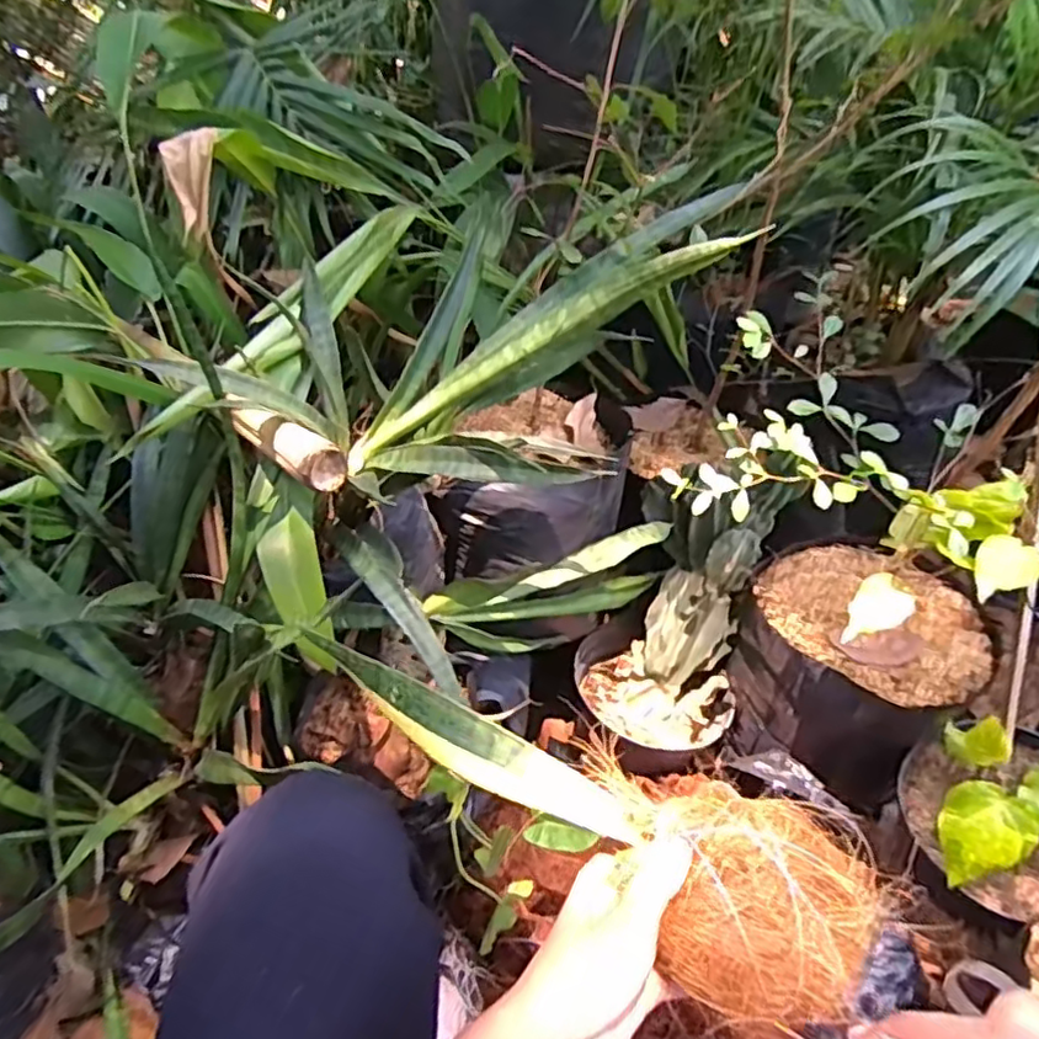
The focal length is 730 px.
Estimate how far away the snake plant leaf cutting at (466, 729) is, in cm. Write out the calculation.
Opposite edges: (334, 661), (641, 841)
True span ~ 21.7 cm
Apparent span = sqrt((641 - 334)**2 + (841 - 661)**2) = 356 px
Depth = focal length * true span / apparent span = 730 * 21.7 / 356 = 44.5 cm
